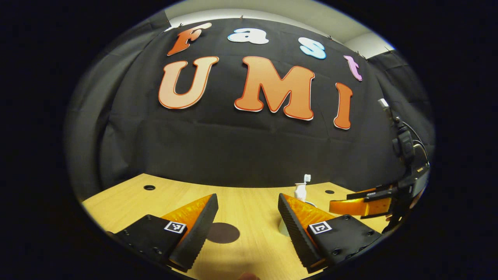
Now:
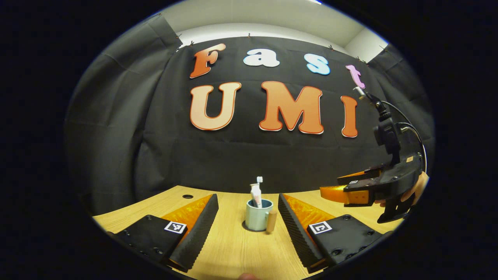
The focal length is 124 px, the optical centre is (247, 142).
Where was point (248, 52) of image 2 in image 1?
[235, 30]
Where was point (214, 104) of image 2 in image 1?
[185, 80]
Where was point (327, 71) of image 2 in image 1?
[323, 56]
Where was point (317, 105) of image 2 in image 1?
[308, 88]
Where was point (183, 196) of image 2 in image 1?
[144, 186]
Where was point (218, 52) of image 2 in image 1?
[203, 30]
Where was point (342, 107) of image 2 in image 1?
[337, 95]
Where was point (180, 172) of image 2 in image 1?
[145, 158]
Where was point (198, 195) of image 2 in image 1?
[162, 187]
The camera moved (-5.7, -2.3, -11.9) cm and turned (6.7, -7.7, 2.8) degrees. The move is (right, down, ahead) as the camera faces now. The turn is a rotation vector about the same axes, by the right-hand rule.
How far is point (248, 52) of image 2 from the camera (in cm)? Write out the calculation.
Match in image 1: (235, 30)
Lens distortion: too large to triangulate
Depth by eye ~ 70.7 cm
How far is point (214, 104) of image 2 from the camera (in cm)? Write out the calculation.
Match in image 1: (185, 80)
Lens distortion: too large to triangulate
Depth by eye ~ 69.2 cm
